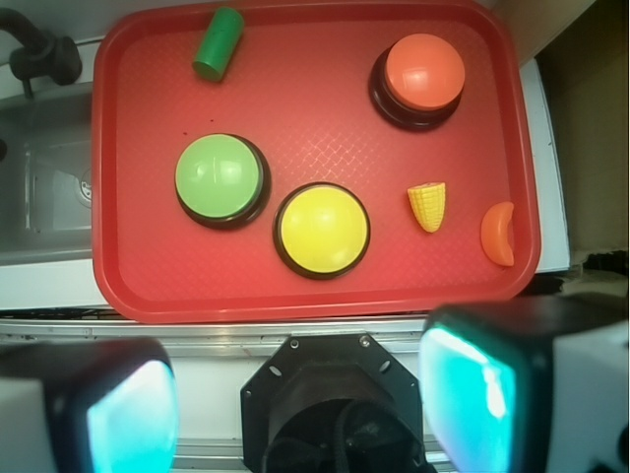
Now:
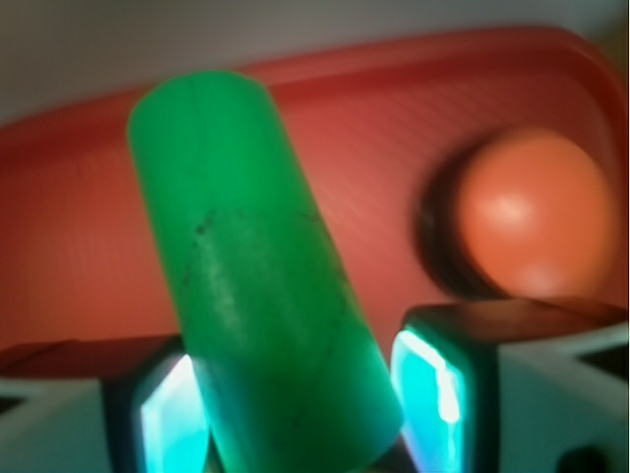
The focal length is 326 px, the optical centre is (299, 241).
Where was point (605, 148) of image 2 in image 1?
[508, 76]
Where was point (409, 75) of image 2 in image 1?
[401, 24]
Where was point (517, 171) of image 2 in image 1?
[439, 60]
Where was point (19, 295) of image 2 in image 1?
[183, 91]
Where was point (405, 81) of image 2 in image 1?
[399, 26]
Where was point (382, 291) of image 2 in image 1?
[369, 121]
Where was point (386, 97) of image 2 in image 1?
[388, 32]
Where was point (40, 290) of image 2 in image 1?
[196, 90]
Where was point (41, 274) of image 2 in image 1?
[199, 83]
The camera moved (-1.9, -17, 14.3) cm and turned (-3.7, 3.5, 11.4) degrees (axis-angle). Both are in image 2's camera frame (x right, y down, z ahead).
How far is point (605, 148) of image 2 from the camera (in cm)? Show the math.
Match in image 1: (508, 76)
Lens distortion: too large to triangulate
Depth by eye ≈ 16.3 cm
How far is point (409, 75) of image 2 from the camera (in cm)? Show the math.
Match in image 1: (401, 24)
Lens distortion: too large to triangulate
Depth by eye ≈ 16.1 cm
